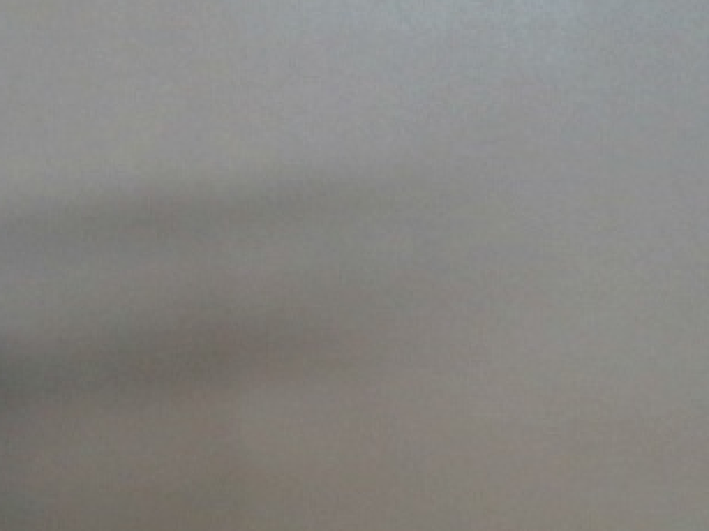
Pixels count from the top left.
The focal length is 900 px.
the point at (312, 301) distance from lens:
60 cm
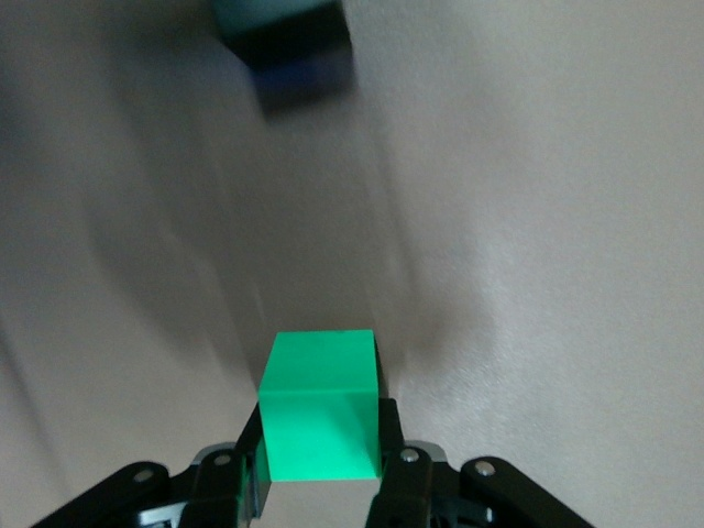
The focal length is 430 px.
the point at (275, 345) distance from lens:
15 cm
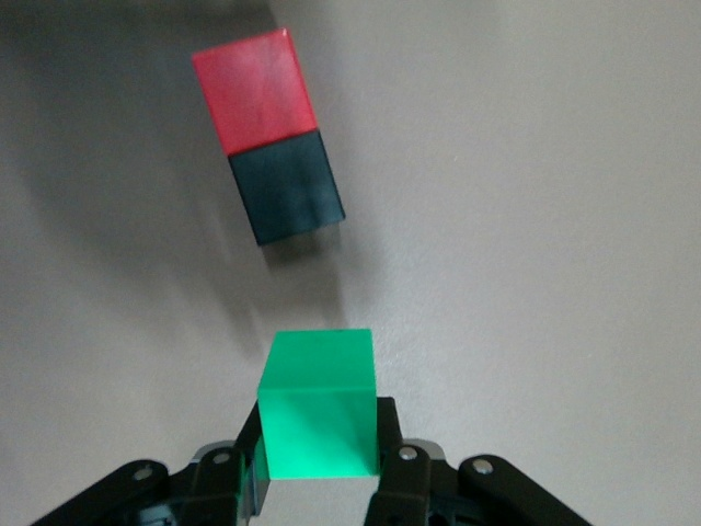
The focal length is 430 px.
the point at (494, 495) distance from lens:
10 cm
